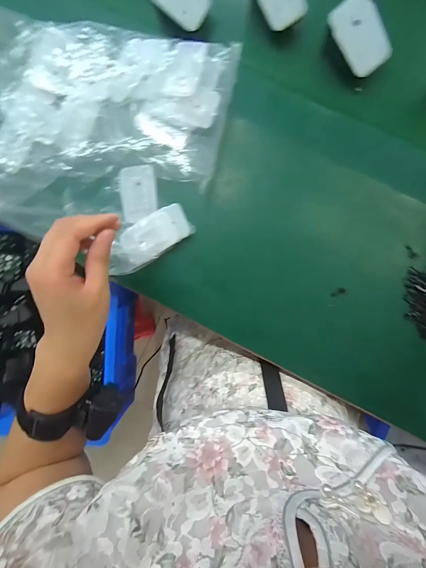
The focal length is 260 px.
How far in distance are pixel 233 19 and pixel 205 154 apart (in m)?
0.155

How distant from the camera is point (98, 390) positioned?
0.897ft

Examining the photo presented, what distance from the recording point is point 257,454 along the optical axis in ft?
0.701

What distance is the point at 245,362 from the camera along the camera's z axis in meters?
0.376

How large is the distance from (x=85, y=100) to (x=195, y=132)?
0.448 feet

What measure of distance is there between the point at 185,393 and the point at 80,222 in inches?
11.19

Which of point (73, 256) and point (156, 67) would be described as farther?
point (156, 67)

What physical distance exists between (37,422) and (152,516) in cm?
14.6

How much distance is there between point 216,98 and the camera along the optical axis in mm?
303

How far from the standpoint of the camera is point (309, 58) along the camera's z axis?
31.3 cm

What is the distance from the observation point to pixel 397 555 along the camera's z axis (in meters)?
0.149

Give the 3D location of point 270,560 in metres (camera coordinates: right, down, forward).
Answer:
(0.032, 0.153, 0.146)

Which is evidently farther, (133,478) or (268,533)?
(133,478)

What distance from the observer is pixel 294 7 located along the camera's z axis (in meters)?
0.284

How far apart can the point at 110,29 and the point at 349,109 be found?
29.6cm

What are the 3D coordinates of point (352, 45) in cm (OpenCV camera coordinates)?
(14.7, -25.1, 27.7)

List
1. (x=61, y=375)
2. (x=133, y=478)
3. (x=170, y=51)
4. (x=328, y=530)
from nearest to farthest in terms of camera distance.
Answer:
(x=328, y=530)
(x=133, y=478)
(x=61, y=375)
(x=170, y=51)

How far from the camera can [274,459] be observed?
21.6 cm

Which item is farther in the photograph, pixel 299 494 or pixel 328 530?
pixel 299 494

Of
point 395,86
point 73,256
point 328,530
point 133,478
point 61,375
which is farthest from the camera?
point 395,86

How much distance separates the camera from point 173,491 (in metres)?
0.179

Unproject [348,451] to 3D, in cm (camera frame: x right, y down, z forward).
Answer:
(11.2, 13.9, 21.9)

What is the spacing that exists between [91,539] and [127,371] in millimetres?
404
